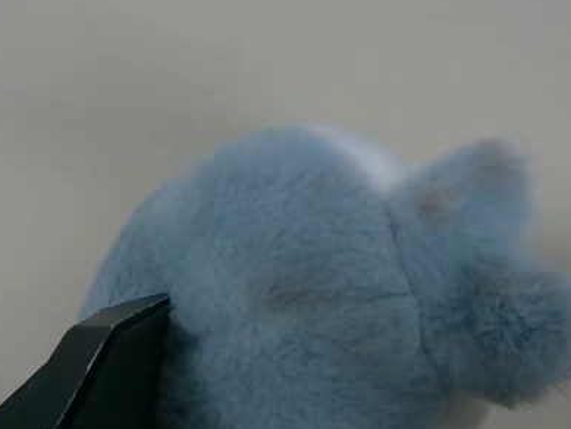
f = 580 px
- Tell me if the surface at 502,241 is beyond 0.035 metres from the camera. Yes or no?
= yes
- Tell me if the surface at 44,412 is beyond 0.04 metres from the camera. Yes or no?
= yes
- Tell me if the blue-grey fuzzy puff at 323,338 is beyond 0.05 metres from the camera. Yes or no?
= yes
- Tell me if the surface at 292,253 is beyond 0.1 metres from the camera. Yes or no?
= no
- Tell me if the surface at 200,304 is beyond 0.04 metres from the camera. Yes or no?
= yes
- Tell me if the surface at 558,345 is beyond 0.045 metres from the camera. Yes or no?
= yes
